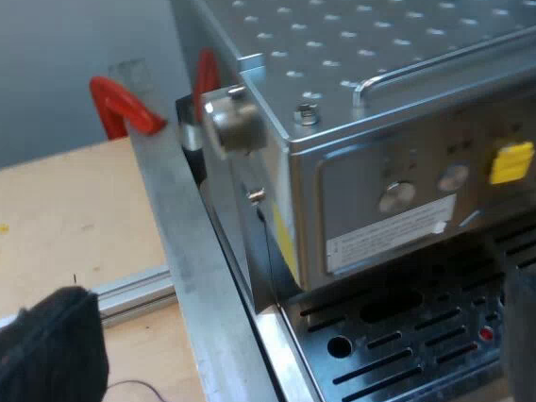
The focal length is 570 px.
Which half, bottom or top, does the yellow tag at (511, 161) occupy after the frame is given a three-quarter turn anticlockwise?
Bottom

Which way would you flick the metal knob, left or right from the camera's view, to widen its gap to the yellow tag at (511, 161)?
Left

